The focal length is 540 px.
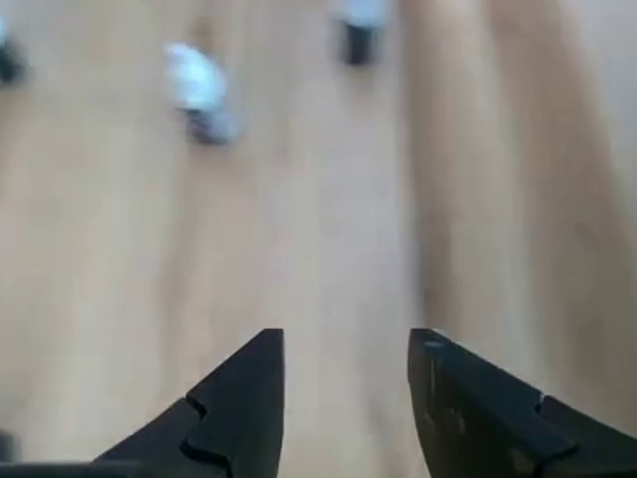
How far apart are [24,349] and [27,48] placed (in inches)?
6.32

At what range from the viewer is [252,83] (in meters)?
0.258

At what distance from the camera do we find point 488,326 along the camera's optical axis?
20.3cm

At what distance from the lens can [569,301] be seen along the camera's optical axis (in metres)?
0.207

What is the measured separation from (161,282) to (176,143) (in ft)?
0.223

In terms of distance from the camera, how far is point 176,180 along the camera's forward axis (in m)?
0.236

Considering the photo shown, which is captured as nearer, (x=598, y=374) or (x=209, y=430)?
(x=209, y=430)

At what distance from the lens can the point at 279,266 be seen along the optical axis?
0.216 metres

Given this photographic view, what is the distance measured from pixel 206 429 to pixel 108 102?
8.98 inches

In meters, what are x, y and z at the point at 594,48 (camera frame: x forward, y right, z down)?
(0.261, 0.131, -0.090)

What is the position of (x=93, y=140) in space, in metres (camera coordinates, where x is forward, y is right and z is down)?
(0.246, -0.104, -0.045)

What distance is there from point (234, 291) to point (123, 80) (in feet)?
0.413

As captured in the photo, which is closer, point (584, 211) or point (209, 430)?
point (209, 430)

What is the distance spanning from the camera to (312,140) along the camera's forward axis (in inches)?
9.55

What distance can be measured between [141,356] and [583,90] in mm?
224

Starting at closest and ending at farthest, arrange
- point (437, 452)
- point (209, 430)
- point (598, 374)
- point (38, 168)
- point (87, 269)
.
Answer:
point (209, 430)
point (437, 452)
point (598, 374)
point (87, 269)
point (38, 168)

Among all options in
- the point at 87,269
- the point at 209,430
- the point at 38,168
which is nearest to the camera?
the point at 209,430

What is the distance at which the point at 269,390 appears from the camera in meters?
0.081

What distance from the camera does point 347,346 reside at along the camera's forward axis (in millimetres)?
201

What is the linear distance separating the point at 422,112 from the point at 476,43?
5.0 cm

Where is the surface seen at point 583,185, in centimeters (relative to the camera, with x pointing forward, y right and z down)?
(22.9, 11.1, -2.2)

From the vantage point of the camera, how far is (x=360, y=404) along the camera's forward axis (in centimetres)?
19.2

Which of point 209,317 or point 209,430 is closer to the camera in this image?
point 209,430
